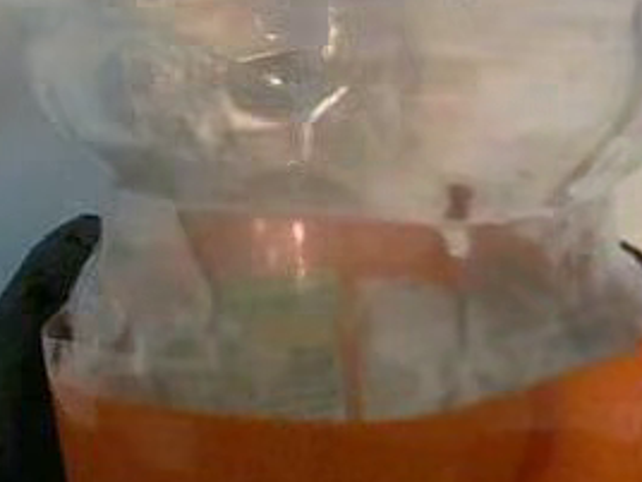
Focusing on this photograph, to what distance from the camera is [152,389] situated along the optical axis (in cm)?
6.5

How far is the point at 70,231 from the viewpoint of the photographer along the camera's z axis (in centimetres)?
7.8

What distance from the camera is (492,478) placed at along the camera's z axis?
0.060m

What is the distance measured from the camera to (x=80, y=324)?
0.231 ft

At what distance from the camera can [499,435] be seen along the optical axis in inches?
2.36

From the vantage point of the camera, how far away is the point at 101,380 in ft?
0.216

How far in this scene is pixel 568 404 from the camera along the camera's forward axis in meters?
0.063

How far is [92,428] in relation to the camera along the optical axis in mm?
64

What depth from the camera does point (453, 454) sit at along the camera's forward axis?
0.195 ft
